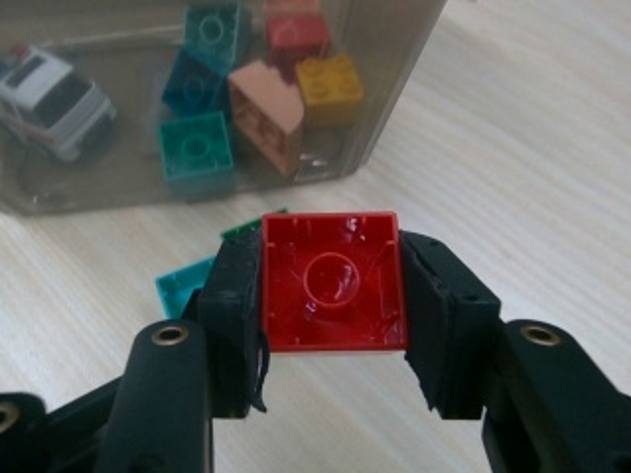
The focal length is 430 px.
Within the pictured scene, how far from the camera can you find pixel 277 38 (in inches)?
4.92

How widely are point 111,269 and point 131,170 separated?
0.051m

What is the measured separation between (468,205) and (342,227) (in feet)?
0.488

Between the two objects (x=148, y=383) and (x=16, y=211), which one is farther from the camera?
(x=16, y=211)

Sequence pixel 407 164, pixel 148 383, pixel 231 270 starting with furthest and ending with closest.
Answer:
pixel 407 164 → pixel 231 270 → pixel 148 383

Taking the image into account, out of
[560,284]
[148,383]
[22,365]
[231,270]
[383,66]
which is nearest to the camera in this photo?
[148,383]

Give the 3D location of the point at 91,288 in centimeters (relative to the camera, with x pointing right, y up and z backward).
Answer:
(-10.3, -2.4, -19.2)

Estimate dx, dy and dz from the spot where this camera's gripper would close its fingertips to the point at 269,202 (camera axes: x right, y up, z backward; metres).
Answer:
(-0.027, 0.024, -0.107)

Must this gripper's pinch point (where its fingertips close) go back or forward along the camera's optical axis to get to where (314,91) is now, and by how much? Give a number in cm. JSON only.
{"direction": "forward", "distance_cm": 4.2}

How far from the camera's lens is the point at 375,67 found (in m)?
0.153

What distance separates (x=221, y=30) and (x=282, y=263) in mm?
68

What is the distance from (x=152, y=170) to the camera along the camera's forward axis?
18.1 cm

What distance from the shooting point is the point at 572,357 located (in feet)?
0.214

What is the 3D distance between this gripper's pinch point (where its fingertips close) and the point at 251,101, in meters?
0.071

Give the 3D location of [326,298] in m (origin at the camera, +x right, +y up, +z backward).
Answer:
(0.002, -0.014, -0.094)

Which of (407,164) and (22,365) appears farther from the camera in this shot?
(407,164)

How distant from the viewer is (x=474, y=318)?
73 mm

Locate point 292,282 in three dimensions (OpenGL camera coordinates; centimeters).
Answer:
(-0.5, -1.0, -9.5)

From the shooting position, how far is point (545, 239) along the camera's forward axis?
222 millimetres

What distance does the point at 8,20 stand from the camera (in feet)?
0.315

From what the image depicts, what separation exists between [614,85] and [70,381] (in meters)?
0.343

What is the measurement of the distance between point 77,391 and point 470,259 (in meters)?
0.187

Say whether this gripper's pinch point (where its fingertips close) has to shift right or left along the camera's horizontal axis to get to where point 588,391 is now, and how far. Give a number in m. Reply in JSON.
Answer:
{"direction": "right", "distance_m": 0.033}

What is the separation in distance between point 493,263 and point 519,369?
16.0 cm

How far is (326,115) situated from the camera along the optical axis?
17.0cm

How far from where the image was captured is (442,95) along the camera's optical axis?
0.260 meters

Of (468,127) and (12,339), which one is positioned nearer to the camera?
(12,339)
